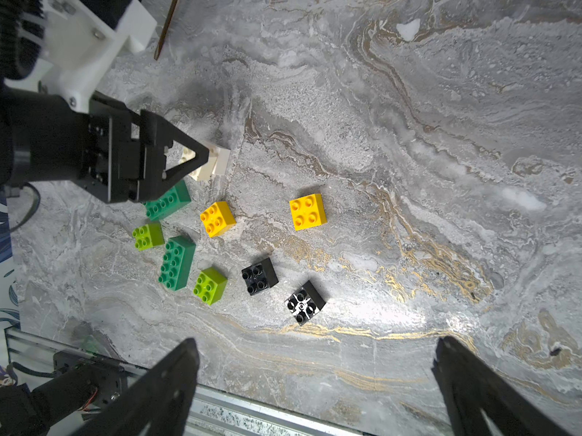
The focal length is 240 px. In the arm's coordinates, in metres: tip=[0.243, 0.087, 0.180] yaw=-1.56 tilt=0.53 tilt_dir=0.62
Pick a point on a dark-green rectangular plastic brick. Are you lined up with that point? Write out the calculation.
Dark-green rectangular plastic brick: pixel (175, 198)
Where the gripper would land: (374, 259)
Offset right in the picture ≈ -0.260 m
Offset up in the picture ≈ 0.059 m
Picture right, in the arm's axes = (cos(yaw), sin(yaw)) = (cos(-1.56), sin(-1.56)) = (0.011, -1.000)
Picture up, in the arm's axes = (-sin(yaw), cos(yaw)) = (1.000, 0.011)
Move = offset right * picture right + offset up * picture up = -0.260 * (0.011, -1.000) + 0.059 * (1.000, 0.011) = (0.056, 0.261) m
Goal = tip + move = (0.243, 0.087) + (0.056, 0.261) = (0.299, 0.348) m
Length of the move = sqrt(0.056^2 + 0.261^2) = 0.267 m
Lined up (within 0.02 m)? 0.267 >= 0.02, so no
